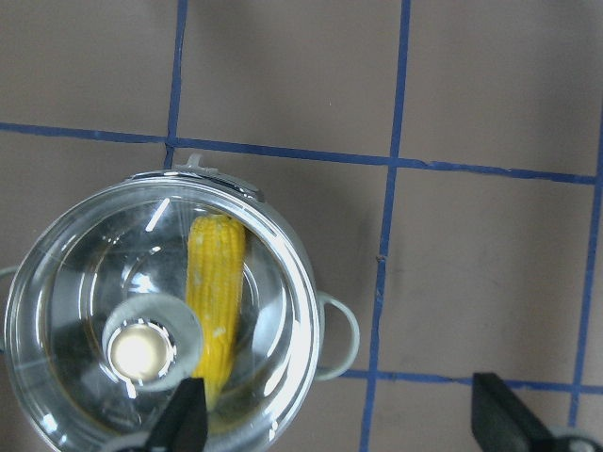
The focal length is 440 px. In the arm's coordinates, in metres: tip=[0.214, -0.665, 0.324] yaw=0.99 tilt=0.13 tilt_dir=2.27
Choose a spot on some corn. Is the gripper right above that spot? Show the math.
Corn: at (217, 237)
Going straight down, the gripper lands at: (311, 305)
Gap right in the picture ≈ -0.079 m
Gap up in the picture ≈ 0.055 m
Picture right, in the arm's axes = (cos(yaw), sin(yaw)) = (cos(0.99), sin(0.99)) = (0.549, 0.836)
Picture up, in the arm's axes = (-sin(yaw), cos(yaw)) = (-0.836, 0.549)
Move = gap right · picture right + gap up · picture up = -0.079 · (0.549, 0.836) + 0.055 · (-0.836, 0.549) = (-0.089, -0.036) m
New position = tip + move = (0.214, -0.665) + (-0.089, -0.036) = (0.125, -0.701) m
Length of the move = √((-0.089)² + (-0.036)²) = 0.096 m
Lined up (within 0.02 m)? 0.096 ≥ 0.02, so no
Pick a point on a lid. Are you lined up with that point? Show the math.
Lid: at (99, 289)
Going straight down, the gripper lands at: (311, 305)
Gap right in the picture ≈ -0.199 m
Gap up in the picture ≈ 0.007 m
Picture right, in the arm's axes = (cos(yaw), sin(yaw)) = (cos(0.99), sin(0.99)) = (0.549, 0.836)
Picture up, in the arm's axes = (-sin(yaw), cos(yaw)) = (-0.836, 0.549)
Move = gap right · picture right + gap up · picture up = -0.199 · (0.549, 0.836) + 0.007 · (-0.836, 0.549) = (-0.115, -0.163) m
New position = tip + move = (0.214, -0.665) + (-0.115, -0.163) = (0.099, -0.828) m
Length of the move = √((-0.115)² + (-0.163)²) = 0.199 m
Lined up (within 0.02 m)? 0.199 ≥ 0.02, so no
